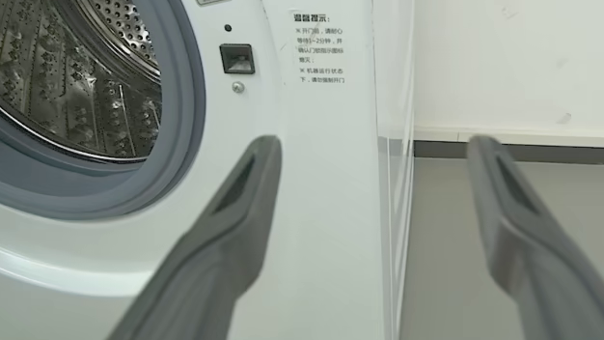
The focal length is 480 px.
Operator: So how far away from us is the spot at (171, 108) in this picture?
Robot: 37.9 centimetres
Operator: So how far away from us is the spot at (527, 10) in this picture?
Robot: 78.5 centimetres
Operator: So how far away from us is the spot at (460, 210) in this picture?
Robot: 88.8 centimetres
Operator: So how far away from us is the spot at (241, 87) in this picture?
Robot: 35.4 centimetres
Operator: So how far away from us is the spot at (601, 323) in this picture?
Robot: 6.8 centimetres
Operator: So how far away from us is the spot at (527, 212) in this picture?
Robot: 8.8 centimetres
